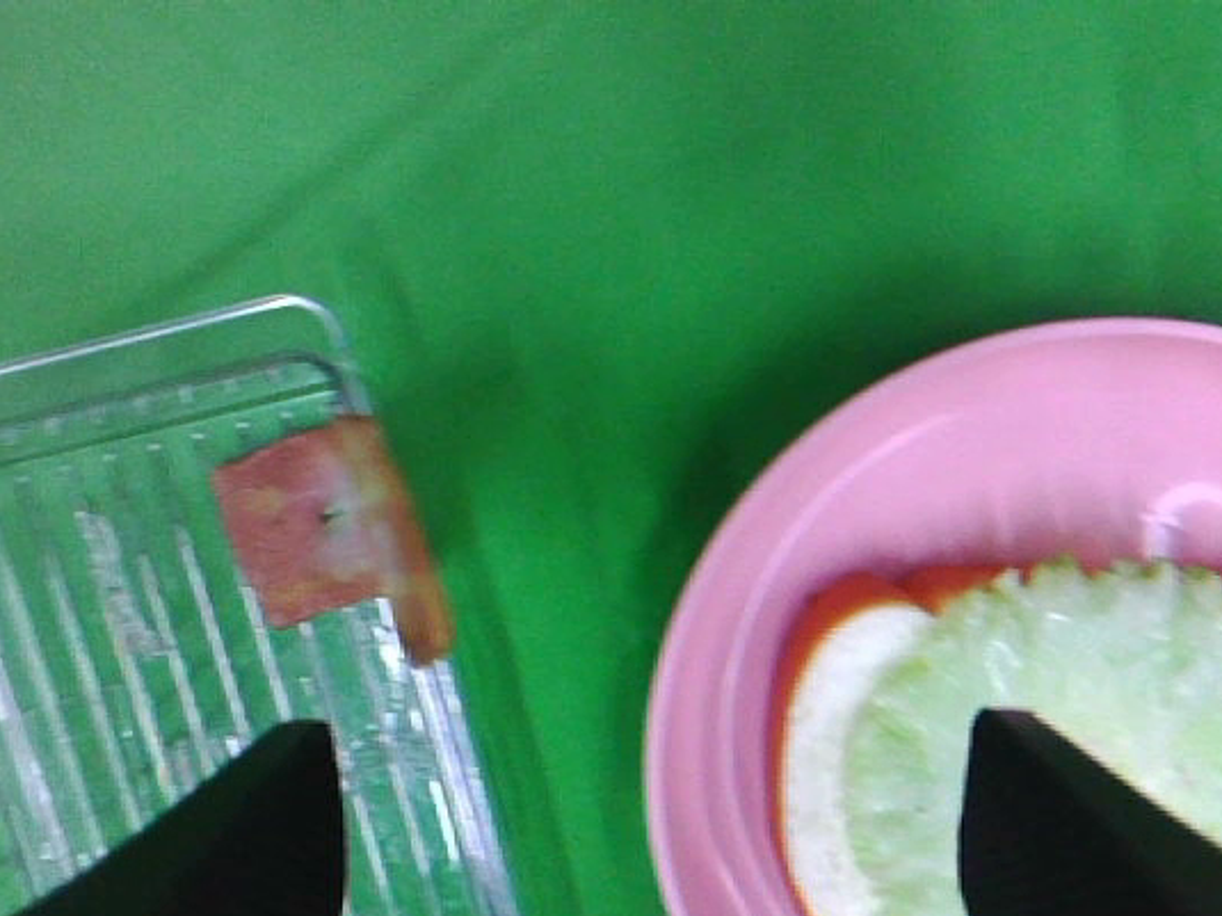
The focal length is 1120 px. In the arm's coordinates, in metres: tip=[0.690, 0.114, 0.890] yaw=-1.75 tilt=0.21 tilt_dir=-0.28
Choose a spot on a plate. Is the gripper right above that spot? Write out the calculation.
Plate: at (1097, 439)
Where the gripper would land: (622, 530)
Gap right in the image ≈ 0.110 m
Gap up in the image ≈ 0.025 m
Image right, in the arm's axes = (cos(yaw), sin(yaw)) = (cos(-1.75), sin(-1.75)) = (-0.178, -0.984)
Image up, in the arm's axes = (-sin(yaw), cos(yaw)) = (0.984, -0.178)
Move = gap right * image right + gap up * image up = 0.110 * (-0.178, -0.984) + 0.025 * (0.984, -0.178) = (0.005, -0.113) m
Target = tip + move = (0.690, 0.114) + (0.005, -0.113) = (0.695, 0.001) m
Distance to move = sqrt(0.005^2 + (-0.113)^2) = 0.113 m
Lined up (within 0.02 m)? 0.113 >= 0.02, so no
